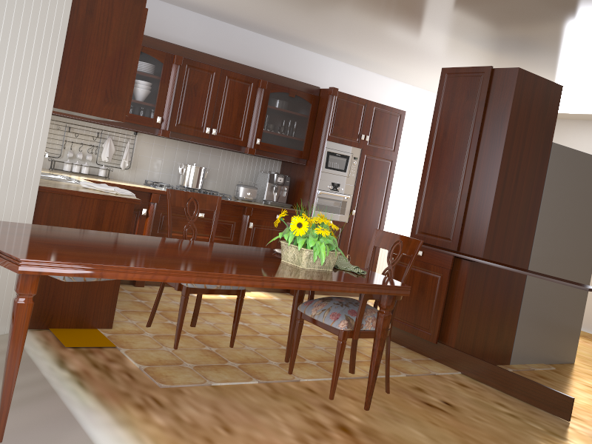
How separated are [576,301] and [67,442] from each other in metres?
4.35

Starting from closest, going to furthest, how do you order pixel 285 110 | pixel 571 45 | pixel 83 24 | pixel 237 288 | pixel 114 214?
1. pixel 237 288
2. pixel 83 24
3. pixel 114 214
4. pixel 571 45
5. pixel 285 110

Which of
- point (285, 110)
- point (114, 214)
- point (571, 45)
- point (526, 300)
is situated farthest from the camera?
point (285, 110)

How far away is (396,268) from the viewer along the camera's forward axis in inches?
201

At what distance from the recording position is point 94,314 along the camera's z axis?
4.01m

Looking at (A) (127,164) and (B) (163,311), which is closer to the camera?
(B) (163,311)

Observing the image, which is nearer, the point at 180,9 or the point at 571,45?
the point at 571,45

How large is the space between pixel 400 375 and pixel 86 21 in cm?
286

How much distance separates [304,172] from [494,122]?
7.25 ft

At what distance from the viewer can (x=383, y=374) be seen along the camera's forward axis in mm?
4167

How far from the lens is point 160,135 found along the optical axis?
5.46 meters

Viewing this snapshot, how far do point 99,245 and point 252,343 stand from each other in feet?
7.00

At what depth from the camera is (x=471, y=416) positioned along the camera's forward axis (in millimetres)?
3671

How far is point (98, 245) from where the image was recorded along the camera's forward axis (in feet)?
7.73

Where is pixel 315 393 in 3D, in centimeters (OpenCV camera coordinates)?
(11, 93, 359)

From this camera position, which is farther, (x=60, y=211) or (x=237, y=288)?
(x=60, y=211)

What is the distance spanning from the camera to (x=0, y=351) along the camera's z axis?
3364 mm

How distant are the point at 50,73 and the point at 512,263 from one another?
3.42m

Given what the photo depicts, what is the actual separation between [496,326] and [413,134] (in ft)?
11.2

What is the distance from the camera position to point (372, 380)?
9.21 feet

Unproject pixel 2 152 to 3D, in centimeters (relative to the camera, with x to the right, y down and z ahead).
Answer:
(-149, -35, 338)

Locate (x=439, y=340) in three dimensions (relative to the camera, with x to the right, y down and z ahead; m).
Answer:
(1.04, 0.86, 4.75)

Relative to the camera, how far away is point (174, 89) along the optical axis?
5.47m
